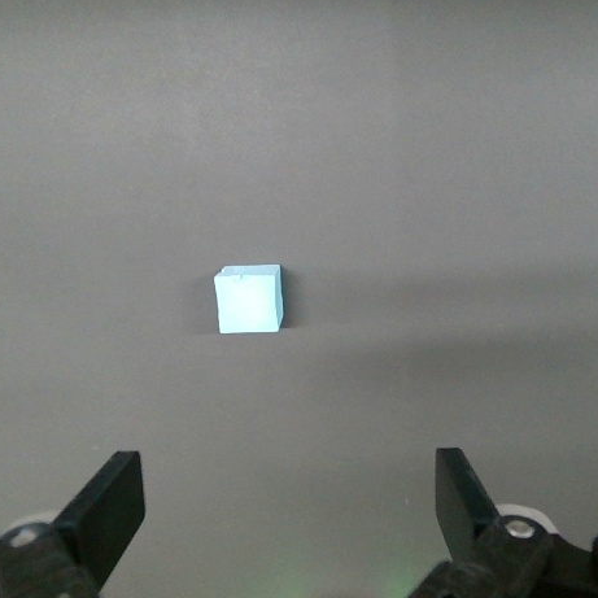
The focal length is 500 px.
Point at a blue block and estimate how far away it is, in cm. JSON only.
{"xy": [248, 289], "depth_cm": 50.1}
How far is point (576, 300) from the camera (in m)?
0.563
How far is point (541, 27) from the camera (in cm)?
49.5
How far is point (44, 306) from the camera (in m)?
0.574
